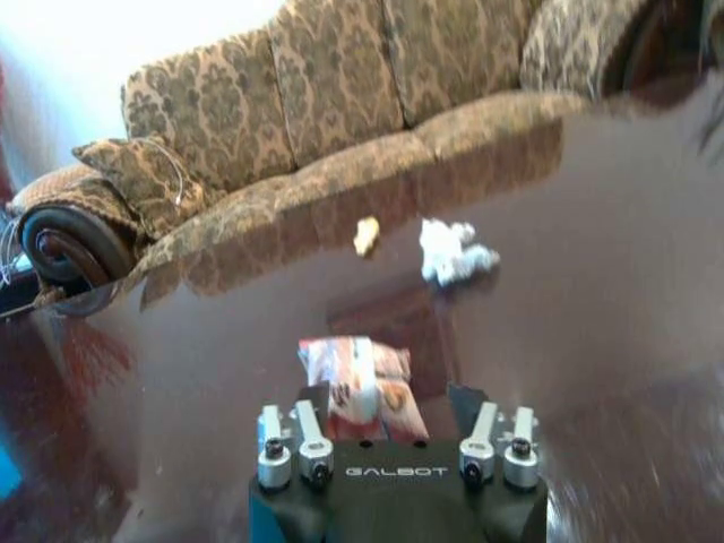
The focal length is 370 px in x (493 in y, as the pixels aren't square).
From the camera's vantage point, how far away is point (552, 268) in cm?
34.9

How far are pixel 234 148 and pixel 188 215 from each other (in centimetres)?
37.2

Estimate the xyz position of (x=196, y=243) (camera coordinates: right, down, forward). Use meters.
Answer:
(-0.551, -0.083, 1.195)

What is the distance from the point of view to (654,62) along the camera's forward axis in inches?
43.52

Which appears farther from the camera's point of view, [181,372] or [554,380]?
[181,372]

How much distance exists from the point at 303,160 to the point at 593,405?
1600 millimetres

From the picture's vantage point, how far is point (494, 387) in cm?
25.6

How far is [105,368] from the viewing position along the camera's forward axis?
1.530 feet

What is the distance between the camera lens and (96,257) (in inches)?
49.47

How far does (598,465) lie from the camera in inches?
7.59

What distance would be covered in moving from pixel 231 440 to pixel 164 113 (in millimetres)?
1736

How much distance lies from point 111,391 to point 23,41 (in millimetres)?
2274

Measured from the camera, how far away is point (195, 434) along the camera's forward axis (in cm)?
31.2

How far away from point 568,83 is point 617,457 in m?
1.310

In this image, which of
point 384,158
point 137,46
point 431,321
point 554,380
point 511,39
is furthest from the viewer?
point 137,46

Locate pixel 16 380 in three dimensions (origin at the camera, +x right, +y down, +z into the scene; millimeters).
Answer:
(-502, 111, 525)

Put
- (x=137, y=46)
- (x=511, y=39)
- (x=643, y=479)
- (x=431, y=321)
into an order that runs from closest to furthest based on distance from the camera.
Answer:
(x=643, y=479) < (x=431, y=321) < (x=511, y=39) < (x=137, y=46)

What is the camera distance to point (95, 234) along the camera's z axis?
1.239m

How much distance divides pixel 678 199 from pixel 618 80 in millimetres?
943

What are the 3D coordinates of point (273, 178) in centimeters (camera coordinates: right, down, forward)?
(-42.3, -34.2, 168.4)

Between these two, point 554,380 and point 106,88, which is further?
point 106,88

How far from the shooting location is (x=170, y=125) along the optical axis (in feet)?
5.518

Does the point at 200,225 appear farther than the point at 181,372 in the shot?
Yes
